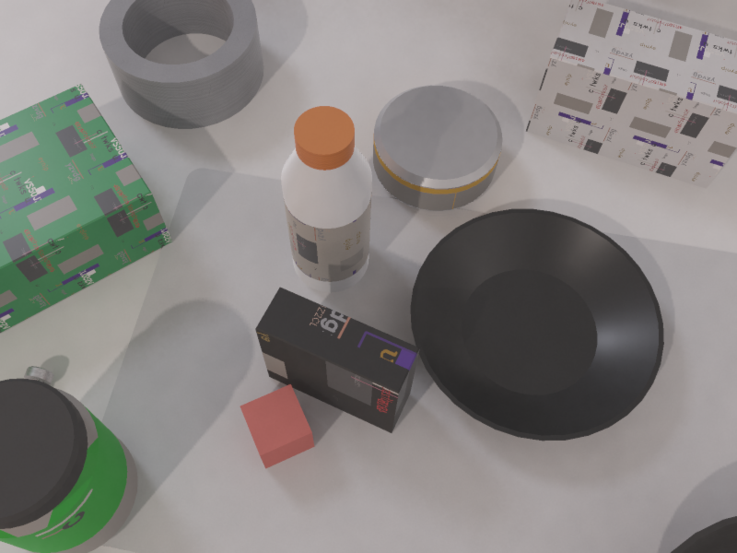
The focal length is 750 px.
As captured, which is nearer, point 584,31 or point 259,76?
point 584,31

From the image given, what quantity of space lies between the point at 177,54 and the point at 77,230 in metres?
0.199

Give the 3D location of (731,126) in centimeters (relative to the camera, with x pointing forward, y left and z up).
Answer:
(46.5, -22.5, 9.3)

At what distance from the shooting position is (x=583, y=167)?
1.726 ft

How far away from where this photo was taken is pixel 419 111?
50.0cm

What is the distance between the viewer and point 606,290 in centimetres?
46.8

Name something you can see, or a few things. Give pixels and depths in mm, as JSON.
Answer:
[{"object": "block", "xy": [277, 426], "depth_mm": 406}, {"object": "bottle", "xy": [327, 201], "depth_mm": 389}, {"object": "plate", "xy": [537, 324], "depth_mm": 465}]

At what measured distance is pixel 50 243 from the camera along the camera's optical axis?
1.385 ft

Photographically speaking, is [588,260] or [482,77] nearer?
[588,260]

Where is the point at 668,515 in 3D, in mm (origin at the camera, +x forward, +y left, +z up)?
(418, -167, -133)

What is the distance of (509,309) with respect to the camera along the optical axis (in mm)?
469

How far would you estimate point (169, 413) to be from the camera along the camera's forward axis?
0.439 metres

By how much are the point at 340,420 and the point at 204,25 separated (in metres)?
0.321

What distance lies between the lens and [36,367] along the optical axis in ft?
1.429

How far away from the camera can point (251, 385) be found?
0.447 metres

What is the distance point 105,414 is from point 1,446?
0.108m

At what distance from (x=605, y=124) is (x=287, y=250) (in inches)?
8.98

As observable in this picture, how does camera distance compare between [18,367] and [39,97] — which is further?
[39,97]
